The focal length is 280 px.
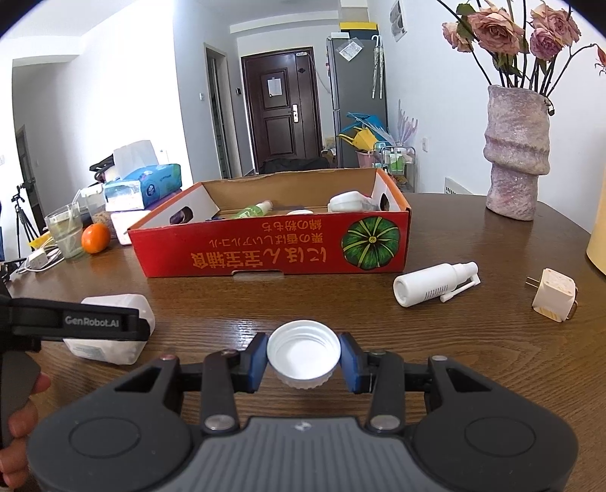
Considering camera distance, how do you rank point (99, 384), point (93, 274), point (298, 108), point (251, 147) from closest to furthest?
1. point (99, 384)
2. point (93, 274)
3. point (298, 108)
4. point (251, 147)

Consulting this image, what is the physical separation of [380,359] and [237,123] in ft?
14.411

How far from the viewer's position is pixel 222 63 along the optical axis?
10.076ft

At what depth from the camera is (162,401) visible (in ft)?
0.202

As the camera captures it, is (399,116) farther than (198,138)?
No

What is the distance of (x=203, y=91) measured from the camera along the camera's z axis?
2.631 meters

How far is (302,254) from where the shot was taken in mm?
289

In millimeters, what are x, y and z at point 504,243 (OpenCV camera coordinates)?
(288, -43, 331)

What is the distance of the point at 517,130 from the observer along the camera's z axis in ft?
1.047

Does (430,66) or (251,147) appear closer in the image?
(430,66)

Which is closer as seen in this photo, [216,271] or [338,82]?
[216,271]

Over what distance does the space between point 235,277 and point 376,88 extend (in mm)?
2887

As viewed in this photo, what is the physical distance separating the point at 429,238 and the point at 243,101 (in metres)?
4.629

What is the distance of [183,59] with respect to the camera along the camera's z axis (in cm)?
205.0

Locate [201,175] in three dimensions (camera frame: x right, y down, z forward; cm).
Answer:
(-110.4, -104.6, 275.7)

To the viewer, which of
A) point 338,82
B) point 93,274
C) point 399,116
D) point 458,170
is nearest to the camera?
point 93,274

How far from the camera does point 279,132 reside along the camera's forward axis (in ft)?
13.797

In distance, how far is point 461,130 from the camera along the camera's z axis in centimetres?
103.8

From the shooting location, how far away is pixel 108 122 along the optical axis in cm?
217.3

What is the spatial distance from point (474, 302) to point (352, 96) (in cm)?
288.3

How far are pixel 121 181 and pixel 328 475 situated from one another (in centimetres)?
50.7

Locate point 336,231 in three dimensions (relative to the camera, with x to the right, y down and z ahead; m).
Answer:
(0.030, -0.041, 0.271)

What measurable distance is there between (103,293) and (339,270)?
1.026ft
